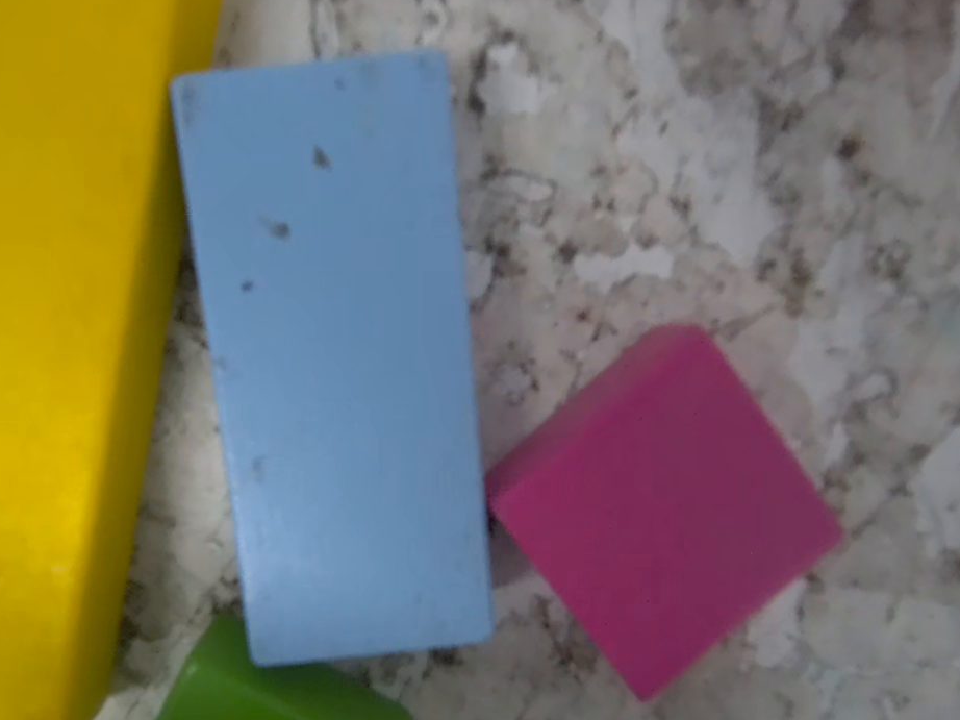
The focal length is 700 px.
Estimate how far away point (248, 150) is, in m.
0.073
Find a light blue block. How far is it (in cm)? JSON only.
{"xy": [317, 147], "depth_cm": 7.3}
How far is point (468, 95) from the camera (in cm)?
8.7
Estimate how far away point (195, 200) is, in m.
0.074
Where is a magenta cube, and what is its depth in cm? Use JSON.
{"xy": [663, 512], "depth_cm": 7.9}
